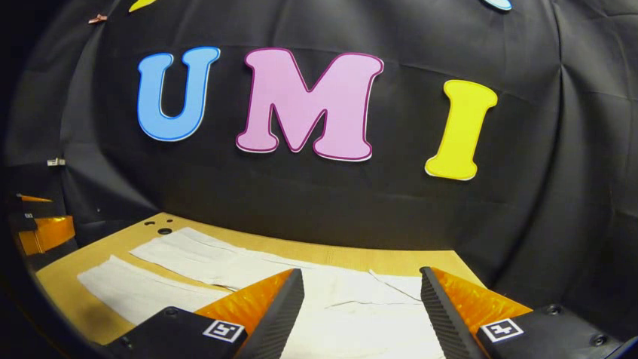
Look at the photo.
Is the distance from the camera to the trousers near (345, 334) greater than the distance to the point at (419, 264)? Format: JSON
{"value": false}
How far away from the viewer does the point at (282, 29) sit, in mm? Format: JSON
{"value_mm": 501}
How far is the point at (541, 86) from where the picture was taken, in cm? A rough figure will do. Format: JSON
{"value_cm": 46}
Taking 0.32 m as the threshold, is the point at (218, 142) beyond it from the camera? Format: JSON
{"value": true}
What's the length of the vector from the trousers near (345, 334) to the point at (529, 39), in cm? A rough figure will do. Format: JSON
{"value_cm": 102}
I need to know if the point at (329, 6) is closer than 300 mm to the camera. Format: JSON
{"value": false}
